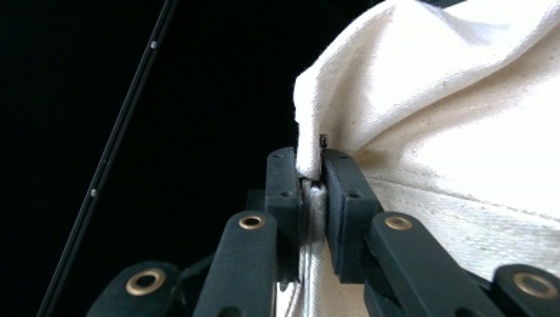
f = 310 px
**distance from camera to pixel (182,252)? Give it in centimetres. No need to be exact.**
About 112 cm from the camera.

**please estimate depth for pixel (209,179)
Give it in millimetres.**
Estimated at 1137 mm.

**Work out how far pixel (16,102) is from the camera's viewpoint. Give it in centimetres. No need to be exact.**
It's roughly 86 cm from the lens.

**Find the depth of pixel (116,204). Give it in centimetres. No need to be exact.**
Roughly 101 cm from the viewpoint.

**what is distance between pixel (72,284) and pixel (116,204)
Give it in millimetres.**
That's roughly 276 mm.

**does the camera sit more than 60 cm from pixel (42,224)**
Yes

